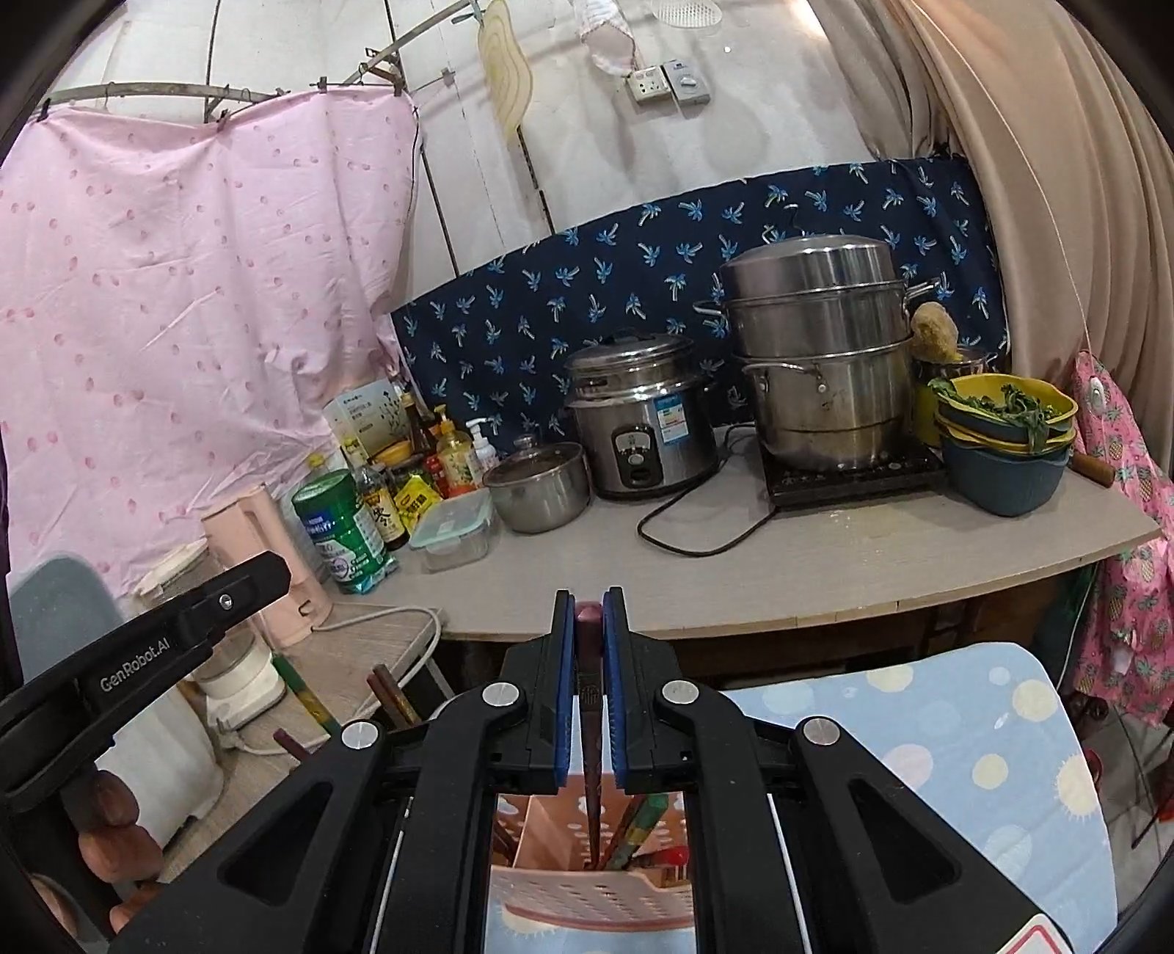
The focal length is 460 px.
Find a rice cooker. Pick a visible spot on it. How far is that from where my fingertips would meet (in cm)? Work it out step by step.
Where the fingertips would meet: pixel (593, 618), depth ≈ 12.9 cm
Rice cooker: pixel (637, 389), depth ≈ 70.9 cm
Ahead = object depth - fingertip depth = 70.9 - 12.9 = 58.0 cm
Right of the fingertips ≈ 7.5 cm
Down from the fingertips ≈ -20.2 cm
Distance = √(ahead² + right² + down²) = √(58.0² + 7.5² + (-20.2)²) = 61.9 cm
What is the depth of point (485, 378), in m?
1.106
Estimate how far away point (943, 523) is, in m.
0.465
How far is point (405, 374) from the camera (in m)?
1.141
